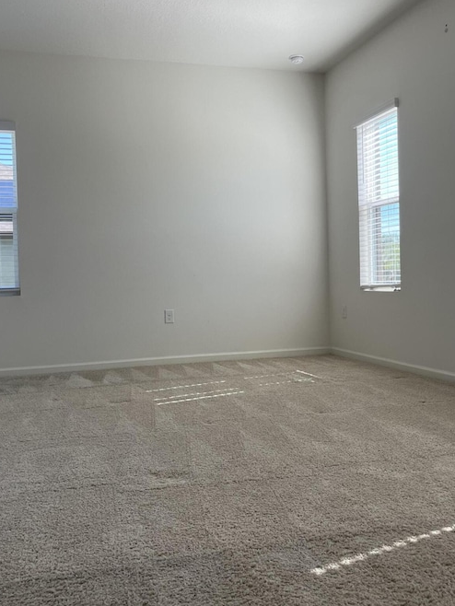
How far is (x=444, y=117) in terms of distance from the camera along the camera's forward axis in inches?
135

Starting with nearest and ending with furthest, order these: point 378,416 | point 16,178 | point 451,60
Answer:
point 378,416 → point 451,60 → point 16,178

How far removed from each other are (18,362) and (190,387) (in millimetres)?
1575

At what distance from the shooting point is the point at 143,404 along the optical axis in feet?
10.2

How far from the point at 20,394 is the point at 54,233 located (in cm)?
142

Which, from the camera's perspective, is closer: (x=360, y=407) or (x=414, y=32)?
(x=360, y=407)

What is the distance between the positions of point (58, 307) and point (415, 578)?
11.9 ft

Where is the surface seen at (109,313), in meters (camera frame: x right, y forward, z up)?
(-0.99, 4.45, -0.09)

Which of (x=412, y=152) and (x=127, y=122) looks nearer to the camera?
(x=412, y=152)

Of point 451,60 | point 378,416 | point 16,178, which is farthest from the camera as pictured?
point 16,178

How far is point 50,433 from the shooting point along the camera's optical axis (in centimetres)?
257

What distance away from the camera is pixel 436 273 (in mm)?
3564

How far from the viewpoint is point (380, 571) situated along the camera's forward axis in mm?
1294

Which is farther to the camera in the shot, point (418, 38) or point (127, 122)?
point (127, 122)

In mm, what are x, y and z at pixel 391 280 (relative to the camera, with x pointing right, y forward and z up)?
(1273, 4121, 177)

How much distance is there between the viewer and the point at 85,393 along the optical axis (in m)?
3.47

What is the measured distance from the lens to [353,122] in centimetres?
449

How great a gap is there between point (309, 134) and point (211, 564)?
4.31m

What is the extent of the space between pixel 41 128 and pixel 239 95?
175 cm

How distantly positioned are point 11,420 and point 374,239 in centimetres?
301

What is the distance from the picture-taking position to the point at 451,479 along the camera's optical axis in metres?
1.85

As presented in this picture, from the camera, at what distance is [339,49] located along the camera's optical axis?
4391 mm

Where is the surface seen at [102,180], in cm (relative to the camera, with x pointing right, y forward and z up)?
(-105, 440, 103)
